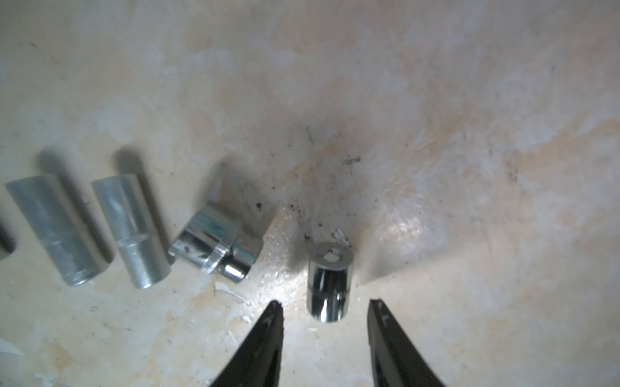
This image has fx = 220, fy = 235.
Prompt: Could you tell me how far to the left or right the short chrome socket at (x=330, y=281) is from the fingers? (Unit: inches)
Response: The TCP must translate sideways to align with the short chrome socket at (x=330, y=281), by 0.2 inches to the right.

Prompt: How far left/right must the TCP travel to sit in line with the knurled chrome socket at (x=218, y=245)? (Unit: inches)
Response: Compared with the fingertips, the knurled chrome socket at (x=218, y=245) sits off to the side by 1.6 inches to the left.

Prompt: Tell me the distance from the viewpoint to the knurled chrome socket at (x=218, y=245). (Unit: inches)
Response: Seen from the camera, the knurled chrome socket at (x=218, y=245) lies at a depth of 3.4 inches.

